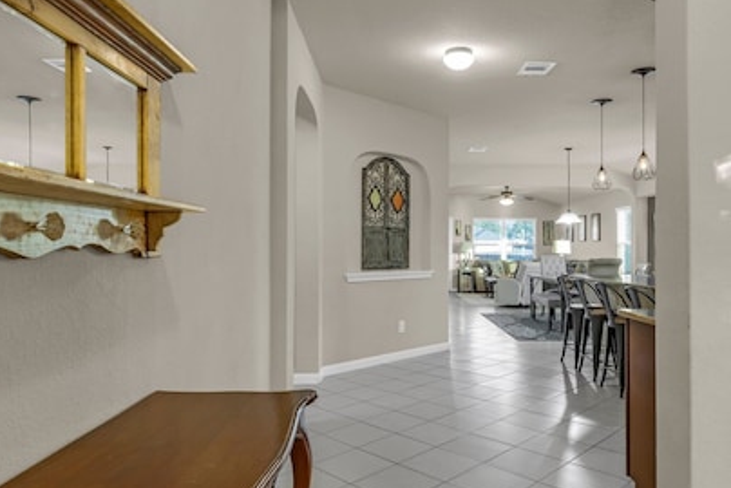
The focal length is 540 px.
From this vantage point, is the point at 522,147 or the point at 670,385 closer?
the point at 670,385

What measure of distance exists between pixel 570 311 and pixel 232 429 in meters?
5.30

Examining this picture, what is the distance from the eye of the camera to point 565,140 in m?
7.38

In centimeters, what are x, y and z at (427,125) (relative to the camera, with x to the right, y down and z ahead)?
(72, -133, 609)

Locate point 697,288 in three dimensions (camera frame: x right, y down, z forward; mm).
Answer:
(1056, 141, 1636)

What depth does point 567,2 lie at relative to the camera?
3.26 m

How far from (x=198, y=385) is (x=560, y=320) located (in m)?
7.36

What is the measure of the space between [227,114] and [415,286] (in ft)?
12.5

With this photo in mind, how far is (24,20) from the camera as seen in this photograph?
101cm

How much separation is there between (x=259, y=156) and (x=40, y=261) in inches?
73.3

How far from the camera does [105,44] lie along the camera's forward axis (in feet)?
4.18

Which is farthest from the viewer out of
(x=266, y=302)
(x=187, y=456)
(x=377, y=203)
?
(x=377, y=203)

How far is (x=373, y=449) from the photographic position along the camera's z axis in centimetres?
317

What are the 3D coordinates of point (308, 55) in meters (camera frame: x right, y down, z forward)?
(-0.42, -1.45, 4.24)

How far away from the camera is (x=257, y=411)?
1.47 metres

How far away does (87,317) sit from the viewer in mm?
1314

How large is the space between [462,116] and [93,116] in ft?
17.6

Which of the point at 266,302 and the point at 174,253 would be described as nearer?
the point at 174,253

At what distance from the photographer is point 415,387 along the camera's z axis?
14.9 feet

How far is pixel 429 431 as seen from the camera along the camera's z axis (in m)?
3.46

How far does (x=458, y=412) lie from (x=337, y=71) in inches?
118

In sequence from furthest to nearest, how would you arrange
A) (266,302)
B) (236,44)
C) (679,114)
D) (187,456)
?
(266,302)
(236,44)
(679,114)
(187,456)
